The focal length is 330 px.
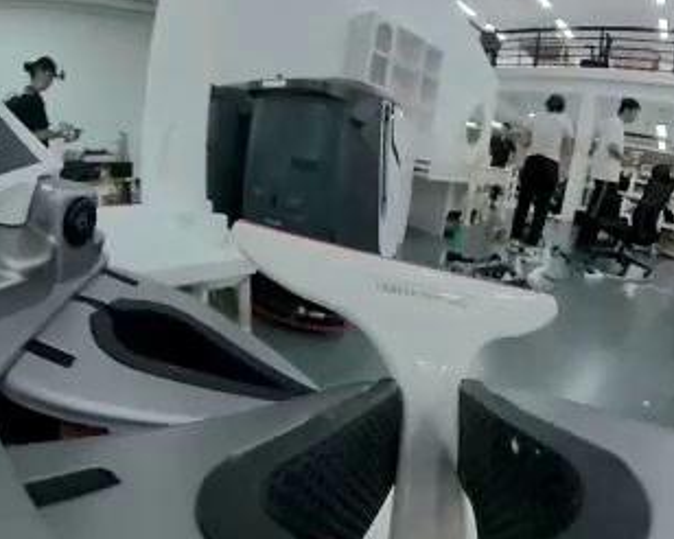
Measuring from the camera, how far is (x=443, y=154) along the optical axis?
10.950ft

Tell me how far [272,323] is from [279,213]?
18.89 inches

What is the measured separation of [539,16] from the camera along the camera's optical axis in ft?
16.016

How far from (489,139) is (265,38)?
123.77 inches

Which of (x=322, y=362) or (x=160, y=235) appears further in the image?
(x=322, y=362)

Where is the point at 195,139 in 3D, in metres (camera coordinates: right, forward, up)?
(-0.588, 1.281, 0.503)

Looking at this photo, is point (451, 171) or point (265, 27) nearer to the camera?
point (265, 27)

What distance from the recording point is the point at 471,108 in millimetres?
3508

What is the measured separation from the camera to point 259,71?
1.958m

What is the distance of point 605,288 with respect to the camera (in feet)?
6.497

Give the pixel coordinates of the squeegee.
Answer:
[392, 290]

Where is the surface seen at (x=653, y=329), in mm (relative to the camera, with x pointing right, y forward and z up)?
(1828, 1396, -437)

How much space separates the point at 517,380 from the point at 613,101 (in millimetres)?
5598

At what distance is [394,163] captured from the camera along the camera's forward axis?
1461mm

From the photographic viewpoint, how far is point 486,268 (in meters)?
1.858

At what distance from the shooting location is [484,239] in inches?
119.04

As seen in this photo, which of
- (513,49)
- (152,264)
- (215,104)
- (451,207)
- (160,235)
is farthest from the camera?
(513,49)

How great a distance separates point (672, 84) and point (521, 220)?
3464 mm
